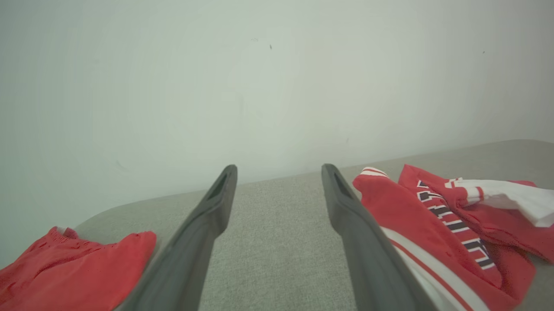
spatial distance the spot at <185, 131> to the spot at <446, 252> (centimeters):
52.5
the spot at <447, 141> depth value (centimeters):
62.9
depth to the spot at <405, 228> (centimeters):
19.6
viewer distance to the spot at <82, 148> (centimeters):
48.9
